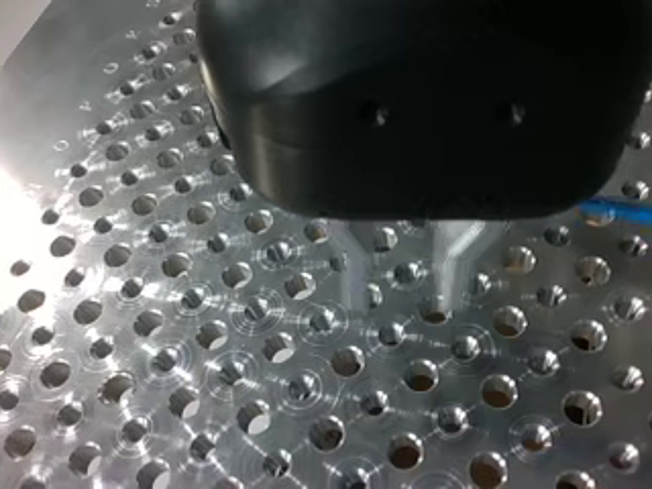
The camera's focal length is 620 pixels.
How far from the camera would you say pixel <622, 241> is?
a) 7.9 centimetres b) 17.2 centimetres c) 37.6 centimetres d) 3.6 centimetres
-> b) 17.2 centimetres
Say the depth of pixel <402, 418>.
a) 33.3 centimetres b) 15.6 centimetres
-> b) 15.6 centimetres
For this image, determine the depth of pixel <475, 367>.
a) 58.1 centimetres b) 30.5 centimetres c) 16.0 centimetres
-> c) 16.0 centimetres
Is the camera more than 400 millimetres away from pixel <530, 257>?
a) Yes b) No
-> b) No
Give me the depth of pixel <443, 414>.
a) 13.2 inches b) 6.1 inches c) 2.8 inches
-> b) 6.1 inches
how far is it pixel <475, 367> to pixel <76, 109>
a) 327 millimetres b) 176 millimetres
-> b) 176 millimetres
